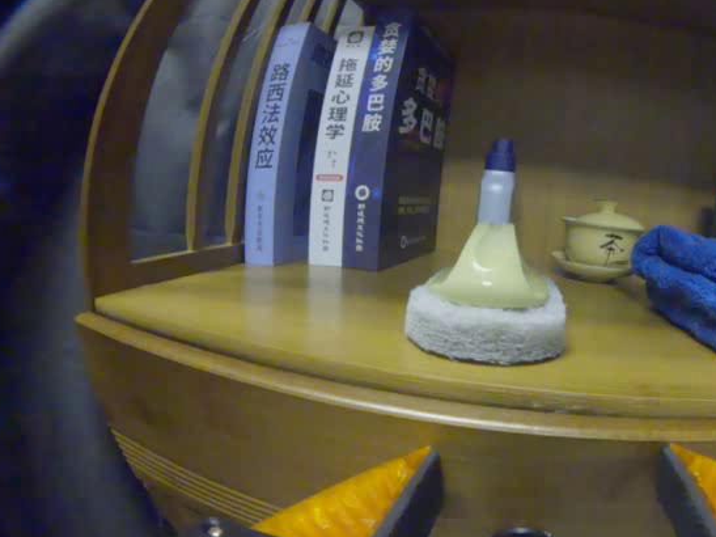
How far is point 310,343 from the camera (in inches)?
7.56

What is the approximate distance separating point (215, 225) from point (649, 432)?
35.0cm

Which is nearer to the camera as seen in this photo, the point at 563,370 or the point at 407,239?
the point at 563,370

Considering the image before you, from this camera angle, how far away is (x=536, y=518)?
0.127 m

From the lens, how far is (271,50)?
349 millimetres

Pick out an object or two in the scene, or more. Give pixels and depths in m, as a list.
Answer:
- lidded cup [602, 240]: 0.316 m
- scrubbing brush [490, 297]: 0.171 m
- counter [296, 324]: 0.221 m

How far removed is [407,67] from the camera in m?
0.343

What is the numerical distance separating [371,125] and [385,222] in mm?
95

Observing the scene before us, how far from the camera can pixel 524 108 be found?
0.437 m

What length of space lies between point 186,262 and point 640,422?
322 mm

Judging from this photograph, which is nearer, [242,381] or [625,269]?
[242,381]

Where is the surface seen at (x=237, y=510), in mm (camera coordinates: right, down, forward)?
(-85, 141, 196)

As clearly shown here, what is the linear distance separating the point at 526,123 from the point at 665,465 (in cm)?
44.2

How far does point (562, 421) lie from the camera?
126mm

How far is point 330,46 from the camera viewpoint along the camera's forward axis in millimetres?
373

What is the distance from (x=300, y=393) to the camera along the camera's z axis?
0.160 metres

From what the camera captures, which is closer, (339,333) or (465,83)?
(339,333)

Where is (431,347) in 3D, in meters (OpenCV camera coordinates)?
(0.030, 0.038, 0.178)
